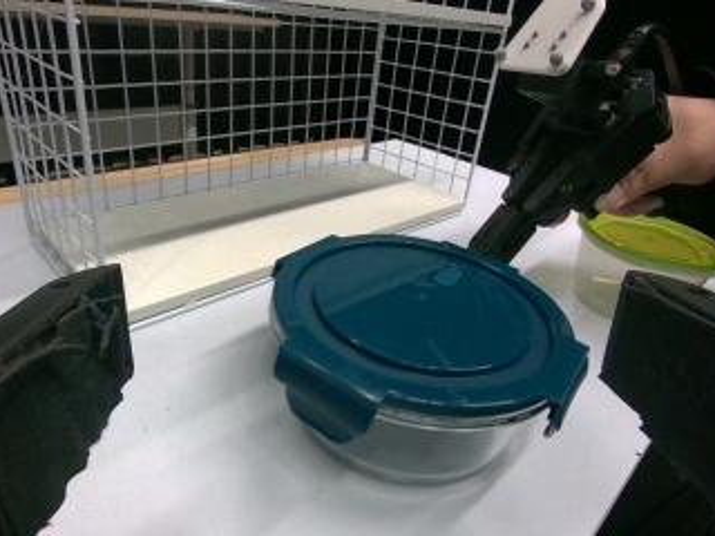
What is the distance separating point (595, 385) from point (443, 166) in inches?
17.90

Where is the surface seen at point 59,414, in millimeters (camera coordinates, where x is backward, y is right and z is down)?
(-66, -43, 21)

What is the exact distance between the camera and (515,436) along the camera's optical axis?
0.27 m

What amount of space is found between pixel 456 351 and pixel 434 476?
0.218 ft

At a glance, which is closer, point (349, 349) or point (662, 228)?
point (349, 349)

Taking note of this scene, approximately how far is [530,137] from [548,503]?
222 millimetres

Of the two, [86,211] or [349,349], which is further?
[86,211]

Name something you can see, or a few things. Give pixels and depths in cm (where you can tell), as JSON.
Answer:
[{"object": "yellow-green lid", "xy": [644, 251], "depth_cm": 37.6}, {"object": "white two-level wire rack", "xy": [217, 135]}, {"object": "dark blue clip lid", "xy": [423, 336], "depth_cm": 21.9}]

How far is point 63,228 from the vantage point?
14.66 inches

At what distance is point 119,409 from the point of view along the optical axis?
24.3 cm

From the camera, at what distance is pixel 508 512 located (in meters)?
0.23

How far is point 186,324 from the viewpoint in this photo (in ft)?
1.02

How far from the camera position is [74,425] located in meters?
0.07

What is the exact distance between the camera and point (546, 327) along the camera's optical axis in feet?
0.81

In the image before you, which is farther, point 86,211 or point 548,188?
point 86,211

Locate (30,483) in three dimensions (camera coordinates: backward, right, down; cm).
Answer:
(-6.0, -4.3, 2.8)

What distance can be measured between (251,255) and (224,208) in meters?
0.09

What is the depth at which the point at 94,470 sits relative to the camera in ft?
0.69
